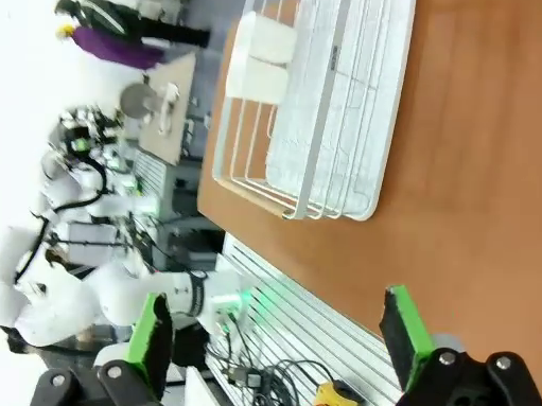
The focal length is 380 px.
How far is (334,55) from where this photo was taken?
45.3 centimetres

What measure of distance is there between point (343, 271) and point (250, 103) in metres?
0.529

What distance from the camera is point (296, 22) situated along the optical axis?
2.587ft

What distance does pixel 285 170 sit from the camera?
78.1 cm

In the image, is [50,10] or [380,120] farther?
[50,10]

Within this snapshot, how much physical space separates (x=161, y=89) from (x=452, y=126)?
231.8 cm

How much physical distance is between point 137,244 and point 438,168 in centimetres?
219.9

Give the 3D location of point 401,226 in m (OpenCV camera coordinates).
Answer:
(0.180, 0.032, 0.512)

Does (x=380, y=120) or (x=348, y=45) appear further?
(x=348, y=45)

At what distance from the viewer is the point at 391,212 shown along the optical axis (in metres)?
0.529

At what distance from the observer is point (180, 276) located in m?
1.037

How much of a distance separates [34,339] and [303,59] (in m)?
0.879

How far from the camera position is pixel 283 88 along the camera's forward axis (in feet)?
2.381

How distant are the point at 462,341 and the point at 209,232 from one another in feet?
7.337

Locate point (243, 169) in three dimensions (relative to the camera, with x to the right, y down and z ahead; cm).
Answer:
(-6.8, -8.4, 95.0)

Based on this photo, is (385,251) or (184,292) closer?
(385,251)

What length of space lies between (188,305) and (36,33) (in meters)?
5.135

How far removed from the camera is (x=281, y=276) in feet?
3.021

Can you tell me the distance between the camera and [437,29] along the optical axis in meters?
0.470

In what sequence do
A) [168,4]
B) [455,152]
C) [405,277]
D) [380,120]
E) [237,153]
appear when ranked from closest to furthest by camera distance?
[455,152]
[405,277]
[380,120]
[237,153]
[168,4]

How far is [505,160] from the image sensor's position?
380mm

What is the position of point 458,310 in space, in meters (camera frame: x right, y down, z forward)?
(0.225, 0.129, 0.414)

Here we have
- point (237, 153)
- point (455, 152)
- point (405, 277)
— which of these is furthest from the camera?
point (237, 153)
